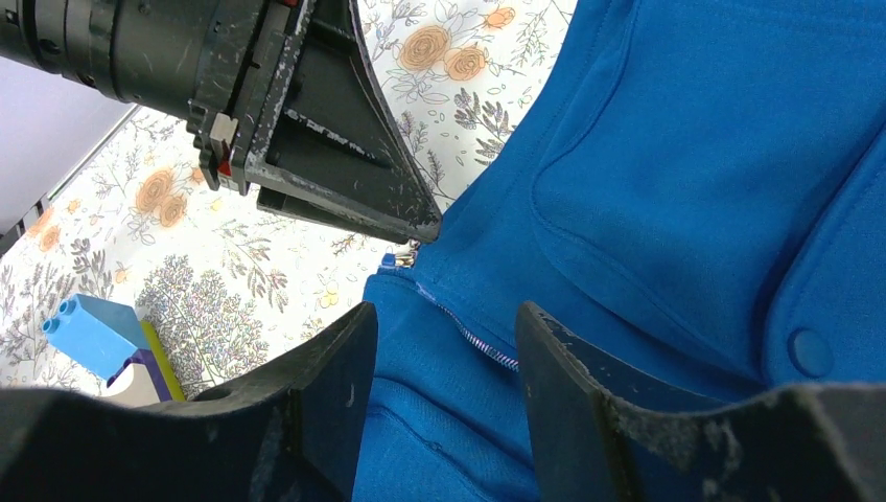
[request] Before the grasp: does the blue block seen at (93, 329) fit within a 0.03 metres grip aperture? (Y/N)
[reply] N
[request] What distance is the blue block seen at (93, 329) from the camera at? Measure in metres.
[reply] 0.291 metres
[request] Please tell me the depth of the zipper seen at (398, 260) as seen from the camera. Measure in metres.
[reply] 0.259 metres
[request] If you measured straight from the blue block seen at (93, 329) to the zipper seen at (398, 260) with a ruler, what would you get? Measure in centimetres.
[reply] 21.1 centimetres
